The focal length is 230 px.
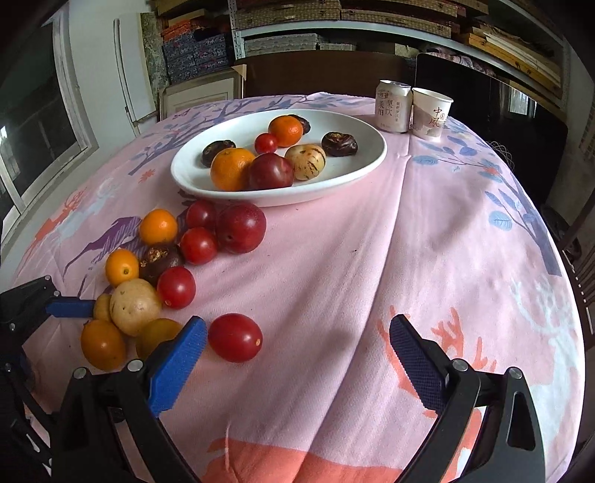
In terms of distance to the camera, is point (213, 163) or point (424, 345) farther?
point (213, 163)

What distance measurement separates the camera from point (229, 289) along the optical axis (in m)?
0.156

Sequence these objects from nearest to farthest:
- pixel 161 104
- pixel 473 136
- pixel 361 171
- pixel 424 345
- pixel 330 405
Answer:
1. pixel 424 345
2. pixel 330 405
3. pixel 361 171
4. pixel 473 136
5. pixel 161 104

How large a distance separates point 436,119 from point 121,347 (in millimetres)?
468

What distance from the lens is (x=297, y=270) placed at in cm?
16.2

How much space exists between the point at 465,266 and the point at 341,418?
0.470 ft

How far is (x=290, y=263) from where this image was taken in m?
0.167

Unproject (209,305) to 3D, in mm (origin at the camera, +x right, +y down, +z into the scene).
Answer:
(-62, 36, 148)

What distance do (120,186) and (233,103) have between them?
379 mm

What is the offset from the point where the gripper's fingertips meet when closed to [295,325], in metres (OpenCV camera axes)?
(-0.003, 0.007, 0.005)

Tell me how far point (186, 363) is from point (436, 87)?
1161 millimetres

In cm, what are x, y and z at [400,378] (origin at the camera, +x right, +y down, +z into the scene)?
(5.7, 7.1, 10.6)

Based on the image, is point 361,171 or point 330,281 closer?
point 330,281

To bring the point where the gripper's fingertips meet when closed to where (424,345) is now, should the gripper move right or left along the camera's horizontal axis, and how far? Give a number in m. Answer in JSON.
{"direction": "right", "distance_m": 0.050}

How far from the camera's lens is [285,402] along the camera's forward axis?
103 millimetres

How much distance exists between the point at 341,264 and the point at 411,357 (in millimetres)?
88

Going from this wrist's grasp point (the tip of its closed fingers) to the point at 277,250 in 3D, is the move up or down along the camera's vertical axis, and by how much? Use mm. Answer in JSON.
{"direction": "up", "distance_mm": 39}

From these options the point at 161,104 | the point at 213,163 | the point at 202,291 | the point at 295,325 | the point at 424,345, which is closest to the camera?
the point at 424,345

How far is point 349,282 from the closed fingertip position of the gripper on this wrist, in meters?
0.042

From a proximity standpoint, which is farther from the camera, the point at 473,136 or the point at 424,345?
the point at 473,136

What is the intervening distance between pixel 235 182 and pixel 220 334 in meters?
0.139

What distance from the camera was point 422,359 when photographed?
0.074 metres

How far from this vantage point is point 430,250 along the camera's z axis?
161 millimetres

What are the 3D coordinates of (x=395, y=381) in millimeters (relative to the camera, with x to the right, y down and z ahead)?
(54, 71, 106)

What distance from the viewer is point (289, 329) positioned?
0.132 meters

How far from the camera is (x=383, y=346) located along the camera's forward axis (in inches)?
4.69

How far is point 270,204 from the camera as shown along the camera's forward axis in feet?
0.609
